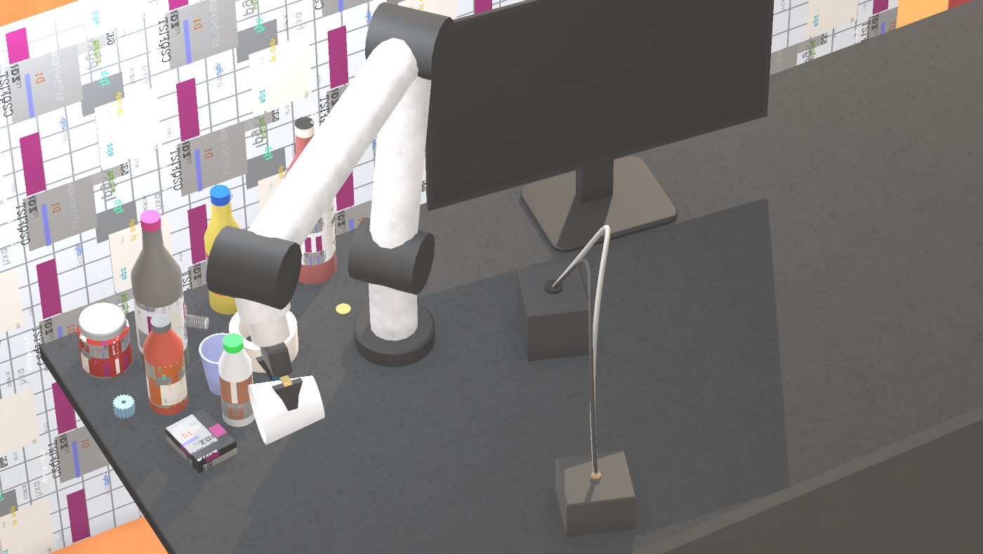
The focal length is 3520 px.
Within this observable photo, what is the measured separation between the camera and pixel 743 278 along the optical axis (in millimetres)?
5559

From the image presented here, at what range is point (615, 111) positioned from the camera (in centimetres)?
555.7

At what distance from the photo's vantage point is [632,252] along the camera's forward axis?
18.391 feet

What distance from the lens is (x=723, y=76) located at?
18.378ft

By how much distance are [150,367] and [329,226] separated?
396 mm

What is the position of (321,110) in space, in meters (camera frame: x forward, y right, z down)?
(5.929, -0.286, -0.280)

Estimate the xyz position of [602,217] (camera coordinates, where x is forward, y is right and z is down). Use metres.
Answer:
(5.652, 0.178, -0.095)

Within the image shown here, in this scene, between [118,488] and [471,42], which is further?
[118,488]

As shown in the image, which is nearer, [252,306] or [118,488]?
[252,306]

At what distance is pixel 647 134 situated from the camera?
5.618 metres

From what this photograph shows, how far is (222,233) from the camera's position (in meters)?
4.911

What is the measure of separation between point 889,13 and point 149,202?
1.497m

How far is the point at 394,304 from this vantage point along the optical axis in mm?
5361

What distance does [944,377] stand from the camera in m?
5.393

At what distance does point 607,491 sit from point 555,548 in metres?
0.114

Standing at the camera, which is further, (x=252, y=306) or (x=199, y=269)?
(x=199, y=269)

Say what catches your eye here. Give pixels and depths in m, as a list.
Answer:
- coin [342,308]: 5.514 m
- cup [277,413]: 4.973 m

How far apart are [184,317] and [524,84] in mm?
636
